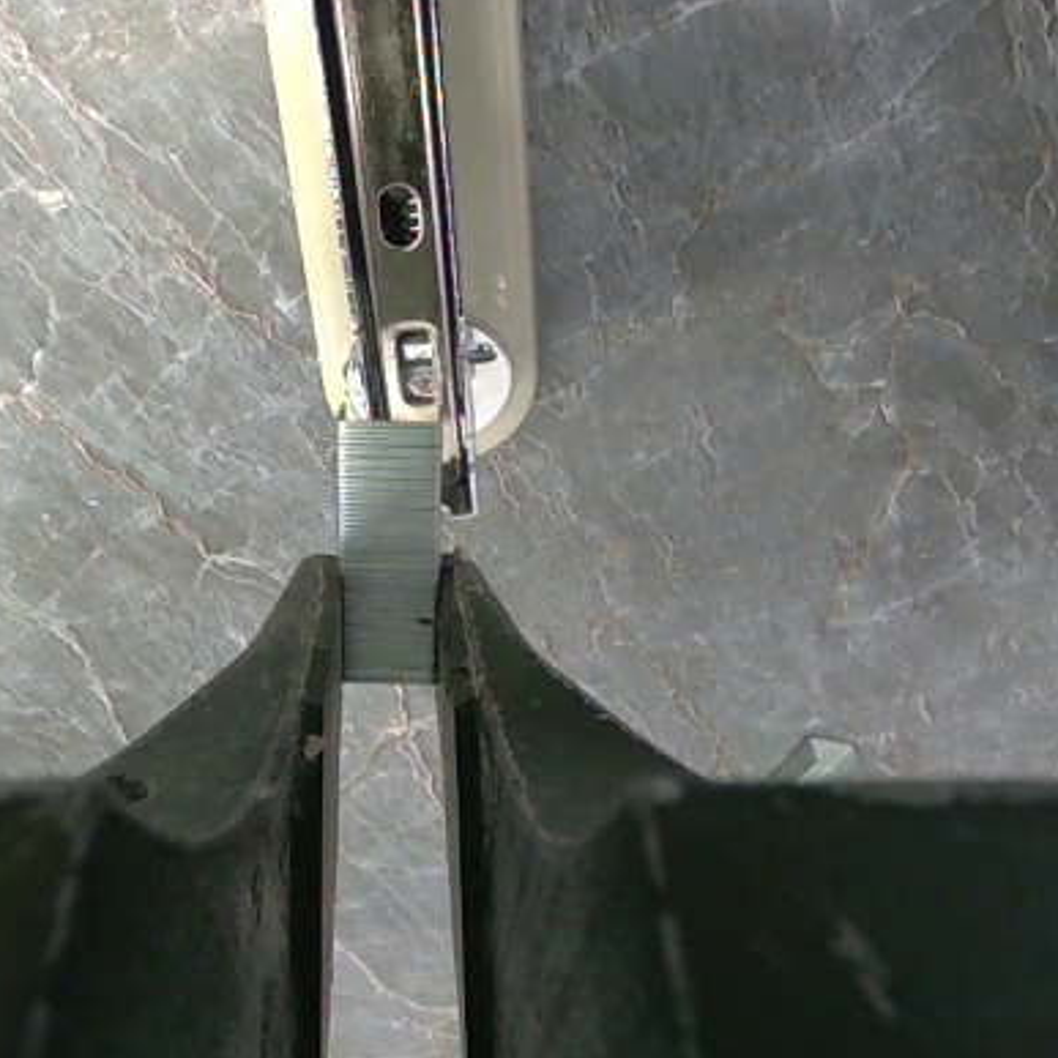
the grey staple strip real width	1.2 cm
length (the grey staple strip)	3.5 cm
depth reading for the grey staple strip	13.2 cm
